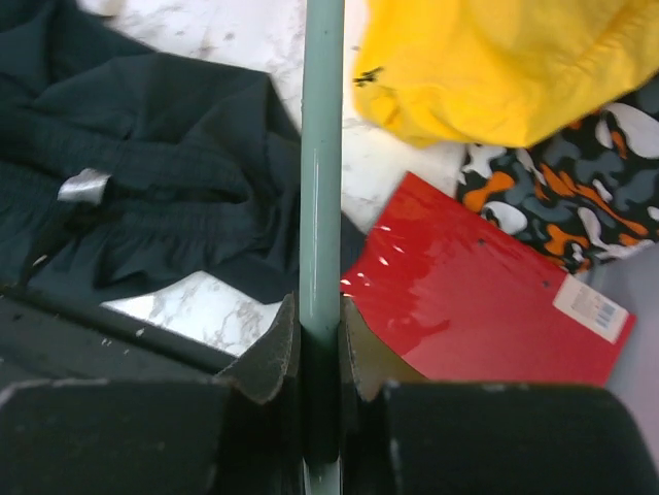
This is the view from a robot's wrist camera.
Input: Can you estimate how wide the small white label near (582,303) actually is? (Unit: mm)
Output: 39
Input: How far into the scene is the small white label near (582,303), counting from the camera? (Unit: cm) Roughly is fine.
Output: 44
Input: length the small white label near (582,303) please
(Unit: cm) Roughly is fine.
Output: 8
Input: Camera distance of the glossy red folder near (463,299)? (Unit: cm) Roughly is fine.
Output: 44
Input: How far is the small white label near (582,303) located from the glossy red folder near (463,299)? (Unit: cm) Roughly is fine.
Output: 14
